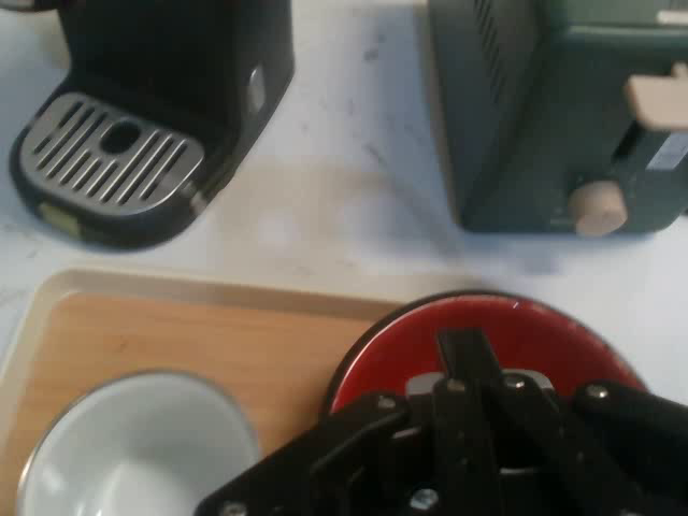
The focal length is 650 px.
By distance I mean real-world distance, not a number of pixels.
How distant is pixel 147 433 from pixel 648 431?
0.223 metres

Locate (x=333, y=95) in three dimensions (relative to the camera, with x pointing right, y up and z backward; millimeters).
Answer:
(-7, 109, -436)

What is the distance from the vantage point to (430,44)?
46.6 centimetres

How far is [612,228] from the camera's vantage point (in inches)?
13.43

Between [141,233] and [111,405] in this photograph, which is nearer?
[111,405]

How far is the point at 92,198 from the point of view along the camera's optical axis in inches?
13.76

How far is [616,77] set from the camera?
276 mm

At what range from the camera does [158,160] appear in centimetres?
36.4

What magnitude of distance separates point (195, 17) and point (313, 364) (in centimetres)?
18.4

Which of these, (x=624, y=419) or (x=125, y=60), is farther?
(x=125, y=60)

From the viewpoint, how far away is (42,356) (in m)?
0.331

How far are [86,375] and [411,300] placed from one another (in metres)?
0.173

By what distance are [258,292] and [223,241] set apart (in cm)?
4.3

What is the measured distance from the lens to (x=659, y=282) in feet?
1.254

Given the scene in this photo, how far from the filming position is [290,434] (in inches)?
12.64

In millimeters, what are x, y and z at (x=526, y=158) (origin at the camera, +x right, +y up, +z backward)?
(89, 49, -322)

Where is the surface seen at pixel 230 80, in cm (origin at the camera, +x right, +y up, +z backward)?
(-6.1, 9.6, -35.2)

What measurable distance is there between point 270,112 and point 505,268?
17.6cm

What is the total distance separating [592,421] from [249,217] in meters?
0.274

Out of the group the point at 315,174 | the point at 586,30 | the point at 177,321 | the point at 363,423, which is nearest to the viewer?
the point at 363,423

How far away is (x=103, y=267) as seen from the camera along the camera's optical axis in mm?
351

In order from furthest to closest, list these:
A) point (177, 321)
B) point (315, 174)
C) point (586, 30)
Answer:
point (315, 174) > point (177, 321) > point (586, 30)

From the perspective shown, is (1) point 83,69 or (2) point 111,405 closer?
(2) point 111,405
